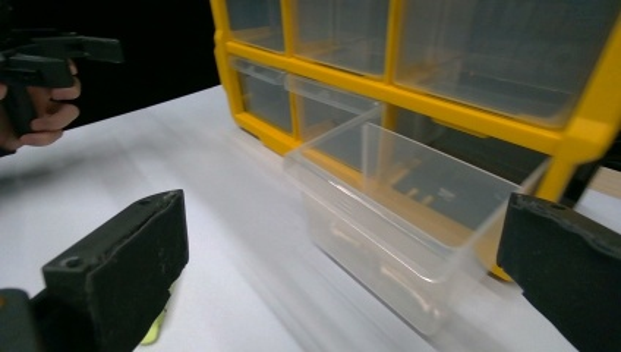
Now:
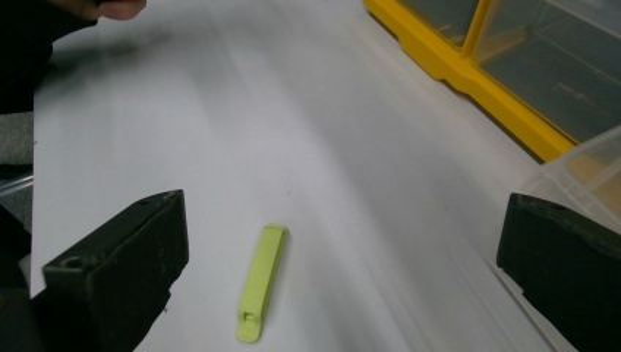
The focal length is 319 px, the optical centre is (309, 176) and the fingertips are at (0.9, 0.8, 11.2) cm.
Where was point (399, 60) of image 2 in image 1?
[262, 152]
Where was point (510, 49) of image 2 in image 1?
[325, 131]
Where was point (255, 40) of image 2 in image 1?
[156, 154]
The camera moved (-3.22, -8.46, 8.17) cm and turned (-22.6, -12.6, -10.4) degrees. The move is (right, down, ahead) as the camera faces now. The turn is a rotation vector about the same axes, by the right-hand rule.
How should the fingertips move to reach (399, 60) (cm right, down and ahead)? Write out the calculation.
In image 1: (262, 152)
Lens distortion: small
With the camera's turn undone = (262, 152) rotated by (22.6, 12.6, 10.4) degrees = (350, 12)
Disparity in x = 350 − 399 = -49 px
Pixels from centre = 350 − 309 = 41 px
Depth = (focal length × move right − pixels from centre × move ahead) ÷ disparity = (319 × (-3.22) − 41 × 8.17) ÷ (-49) = (-1027.18 − 334.97) ÷ (-49) = -1362.15 ÷ (-49) = 27.8 cm
Right of the camera = (x − centre x) × depth ÷ focal length = (399 − 309) × 27.8 ÷ 319 = 7.8 cm
Down from the camera = (y − centre y) × depth ÷ focal length = (60 − 176) × 27.8 ÷ 319 = -10.1 cm
Offset = (right, down, depth) − fingertips = (7.8, -10.1, 27.8) − (0.9, 0.8, 11.2) = (6.9, -10.9, 16.6) cm
Between the fingers? no
